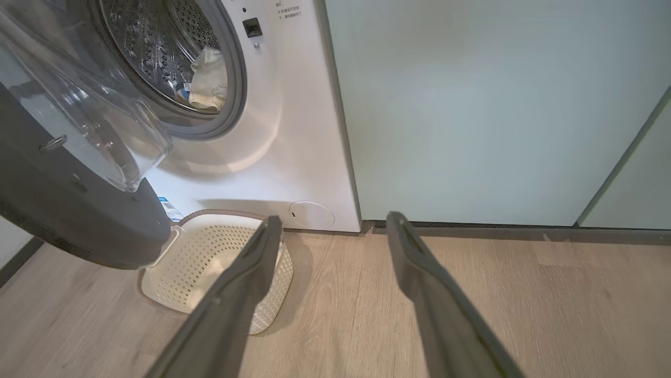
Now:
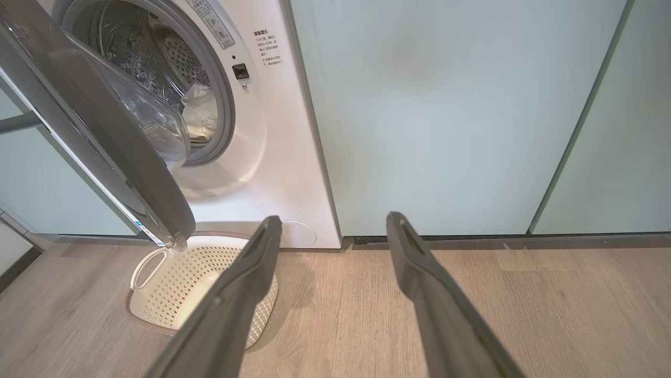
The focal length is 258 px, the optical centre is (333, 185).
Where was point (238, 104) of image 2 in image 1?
[250, 67]
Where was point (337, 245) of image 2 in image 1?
[357, 229]
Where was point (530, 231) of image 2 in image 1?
[579, 223]
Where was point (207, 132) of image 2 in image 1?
[218, 102]
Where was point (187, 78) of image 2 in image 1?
[199, 42]
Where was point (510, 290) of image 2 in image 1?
[549, 287]
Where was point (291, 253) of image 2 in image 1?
[307, 234]
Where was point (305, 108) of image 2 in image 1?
[326, 72]
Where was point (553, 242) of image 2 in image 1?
[600, 236]
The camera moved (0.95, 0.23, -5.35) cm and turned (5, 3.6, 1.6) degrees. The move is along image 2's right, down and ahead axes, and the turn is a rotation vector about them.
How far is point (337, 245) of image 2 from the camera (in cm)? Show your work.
Same point in image 1: (357, 229)
Lens distortion: small
With the camera's turn undone = (357, 229) rotated by (-5, -3.6, -1.6) degrees = (343, 252)
Disparity in y = 252 - 245 = 7 px, too small to triangulate
Estimated depth ~ 64.5 cm
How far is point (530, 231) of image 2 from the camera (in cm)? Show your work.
Same point in image 1: (579, 223)
Lens distortion: too large to triangulate
Estimated depth ~ 53.0 cm
